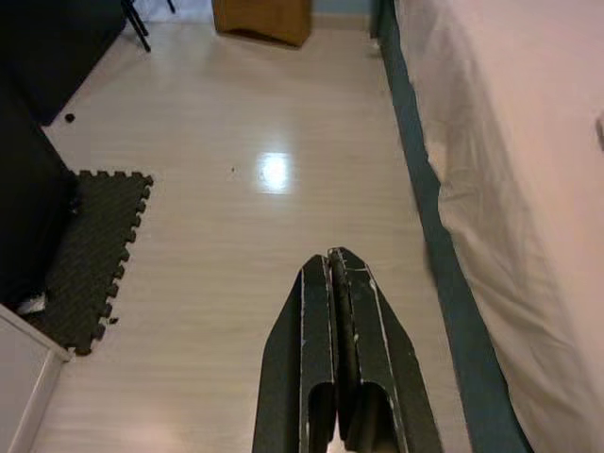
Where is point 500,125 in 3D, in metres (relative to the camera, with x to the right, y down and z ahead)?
(0.349, -0.179, 0.690)

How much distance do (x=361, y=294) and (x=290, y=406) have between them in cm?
2.8

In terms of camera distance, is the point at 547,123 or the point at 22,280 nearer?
the point at 547,123

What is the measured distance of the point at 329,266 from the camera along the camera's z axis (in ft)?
0.33

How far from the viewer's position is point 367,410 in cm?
6.9

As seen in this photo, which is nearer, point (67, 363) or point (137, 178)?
point (67, 363)

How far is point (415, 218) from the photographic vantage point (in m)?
1.09

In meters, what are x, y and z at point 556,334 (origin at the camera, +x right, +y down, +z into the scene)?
(0.326, 0.140, 0.502)

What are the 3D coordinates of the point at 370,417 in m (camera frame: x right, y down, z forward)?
(0.012, 0.034, 0.069)

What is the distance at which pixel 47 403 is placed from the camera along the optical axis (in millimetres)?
777

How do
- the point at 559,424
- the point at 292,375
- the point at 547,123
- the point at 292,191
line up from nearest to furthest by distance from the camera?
the point at 292,375 → the point at 559,424 → the point at 547,123 → the point at 292,191

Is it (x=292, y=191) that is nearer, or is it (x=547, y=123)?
(x=547, y=123)

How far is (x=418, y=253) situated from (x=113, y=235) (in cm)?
80.6

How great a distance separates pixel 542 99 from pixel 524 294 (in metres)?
0.40

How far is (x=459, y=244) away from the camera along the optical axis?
2.441ft

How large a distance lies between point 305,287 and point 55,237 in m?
1.12

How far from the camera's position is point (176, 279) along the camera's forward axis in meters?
0.96

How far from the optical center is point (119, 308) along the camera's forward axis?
2.974ft

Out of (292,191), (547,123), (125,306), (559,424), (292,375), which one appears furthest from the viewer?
(292,191)

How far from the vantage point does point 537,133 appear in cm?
67.7

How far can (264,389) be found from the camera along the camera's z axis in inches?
2.67

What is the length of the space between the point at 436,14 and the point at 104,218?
1027 mm

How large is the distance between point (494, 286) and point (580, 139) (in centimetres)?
30.7
